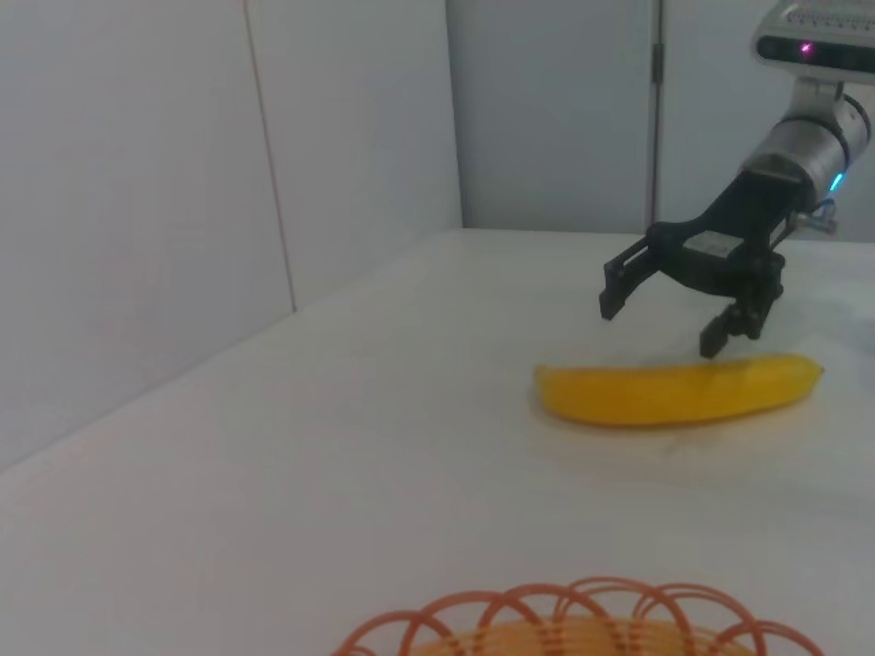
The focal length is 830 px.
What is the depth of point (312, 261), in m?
0.840
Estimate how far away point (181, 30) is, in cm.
65.1
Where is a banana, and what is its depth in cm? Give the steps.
Position in the image: (677, 388)
Opposite edges: (539, 399), (814, 385)
Apparent span = sqrt((814 - 539)^2 + (399 - 385)^2) = 275 px
Physical span ≈ 17.9 cm
Depth = focal length * physical span / apparent span = 830 * 17.9 / 275 = 54.0 cm
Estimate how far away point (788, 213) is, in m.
0.532
